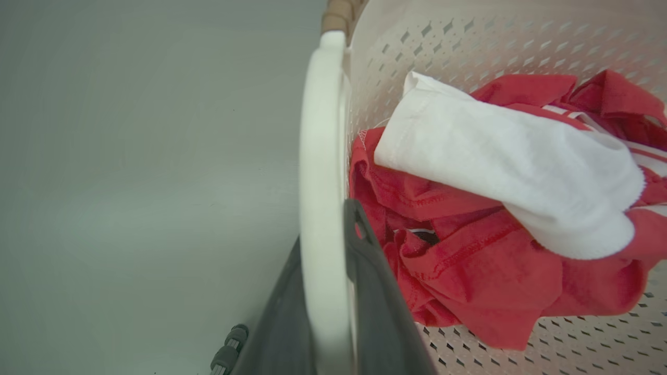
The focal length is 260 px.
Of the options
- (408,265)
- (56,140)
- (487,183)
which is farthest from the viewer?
(56,140)

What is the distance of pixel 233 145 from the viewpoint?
1.165 feet

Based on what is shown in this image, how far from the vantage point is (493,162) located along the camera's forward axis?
0.12 m

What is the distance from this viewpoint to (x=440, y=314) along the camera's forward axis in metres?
0.18

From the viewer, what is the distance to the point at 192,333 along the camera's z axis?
36.0cm

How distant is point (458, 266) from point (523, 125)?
0.288 ft

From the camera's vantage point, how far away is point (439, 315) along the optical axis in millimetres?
177

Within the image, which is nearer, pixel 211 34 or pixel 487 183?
pixel 487 183

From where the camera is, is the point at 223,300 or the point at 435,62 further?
the point at 223,300

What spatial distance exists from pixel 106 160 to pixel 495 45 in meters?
0.46

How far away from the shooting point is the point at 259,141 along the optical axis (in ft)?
1.18

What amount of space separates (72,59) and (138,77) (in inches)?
3.90

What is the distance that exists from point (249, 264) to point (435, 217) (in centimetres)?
28.7

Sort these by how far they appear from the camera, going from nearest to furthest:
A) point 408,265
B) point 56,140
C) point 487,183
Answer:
1. point 487,183
2. point 408,265
3. point 56,140

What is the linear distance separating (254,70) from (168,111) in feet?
0.43

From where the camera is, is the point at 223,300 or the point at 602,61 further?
the point at 223,300

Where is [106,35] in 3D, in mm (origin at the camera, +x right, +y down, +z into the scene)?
(-321, -230, 336)

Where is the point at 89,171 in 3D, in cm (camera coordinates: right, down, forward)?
(-33.3, -3.7, 32.9)

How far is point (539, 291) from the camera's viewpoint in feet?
0.46

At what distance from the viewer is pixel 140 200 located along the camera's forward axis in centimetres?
34.1

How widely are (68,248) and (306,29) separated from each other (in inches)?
17.82

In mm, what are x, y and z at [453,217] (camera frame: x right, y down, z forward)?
(75, 12, 159)

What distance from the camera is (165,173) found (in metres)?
0.34
